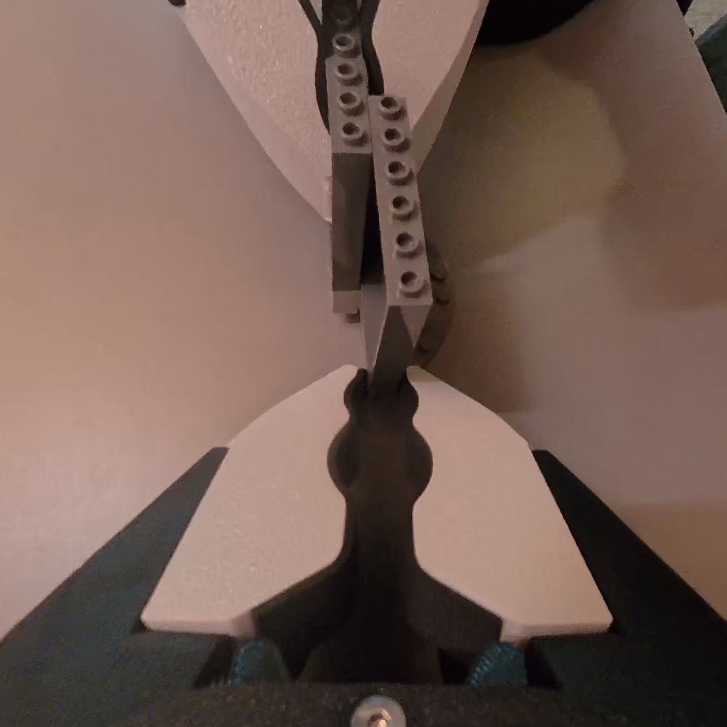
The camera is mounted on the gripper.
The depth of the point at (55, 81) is 193 mm.
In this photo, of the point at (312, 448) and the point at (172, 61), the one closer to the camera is the point at (312, 448).
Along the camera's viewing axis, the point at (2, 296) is 162 mm out.
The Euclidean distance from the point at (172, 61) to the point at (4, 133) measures 66 mm.
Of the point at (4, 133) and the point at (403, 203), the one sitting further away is the point at (4, 133).
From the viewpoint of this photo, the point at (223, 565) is 68 mm away.
